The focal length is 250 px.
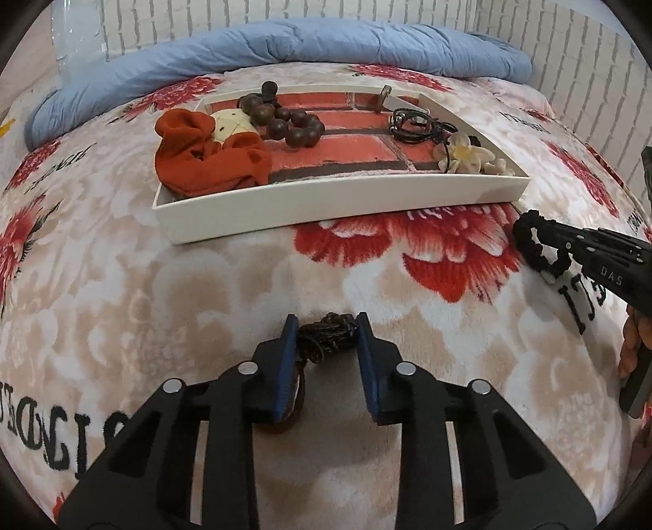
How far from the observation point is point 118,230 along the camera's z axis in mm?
152

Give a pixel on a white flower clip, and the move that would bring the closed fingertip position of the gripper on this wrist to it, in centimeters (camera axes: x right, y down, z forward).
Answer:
[465, 157], offset (13.7, -13.5, 7.5)

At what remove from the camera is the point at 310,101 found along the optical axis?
30.1cm

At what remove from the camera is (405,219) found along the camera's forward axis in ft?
0.596

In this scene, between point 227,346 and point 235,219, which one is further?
point 235,219

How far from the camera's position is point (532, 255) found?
159mm

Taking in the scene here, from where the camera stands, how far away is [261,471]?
0.262ft

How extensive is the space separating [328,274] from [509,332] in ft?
0.407

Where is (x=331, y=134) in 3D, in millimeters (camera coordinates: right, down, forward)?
(5, -134, 248)

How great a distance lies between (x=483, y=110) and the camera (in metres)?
0.414

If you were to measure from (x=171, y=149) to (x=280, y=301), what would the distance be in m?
0.121

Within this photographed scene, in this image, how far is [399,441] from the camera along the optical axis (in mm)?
91

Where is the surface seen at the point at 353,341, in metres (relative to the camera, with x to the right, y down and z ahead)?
(0.013, 0.039, 0.114)

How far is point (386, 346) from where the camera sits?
92 mm

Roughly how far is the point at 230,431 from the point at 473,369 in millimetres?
124

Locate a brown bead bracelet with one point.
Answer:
(291, 122)

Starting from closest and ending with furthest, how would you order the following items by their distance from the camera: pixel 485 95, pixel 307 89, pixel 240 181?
1. pixel 240 181
2. pixel 307 89
3. pixel 485 95

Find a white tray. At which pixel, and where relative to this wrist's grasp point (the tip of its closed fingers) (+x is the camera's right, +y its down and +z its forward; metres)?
(338, 204), offset (0.008, -0.070, 0.028)

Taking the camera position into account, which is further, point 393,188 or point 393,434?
point 393,188

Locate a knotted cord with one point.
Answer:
(326, 336)

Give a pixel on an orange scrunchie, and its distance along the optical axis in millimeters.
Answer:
(204,157), 145 millimeters

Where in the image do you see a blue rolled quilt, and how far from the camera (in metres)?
(285, 49), 0.507 metres

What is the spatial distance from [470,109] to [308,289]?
490 mm
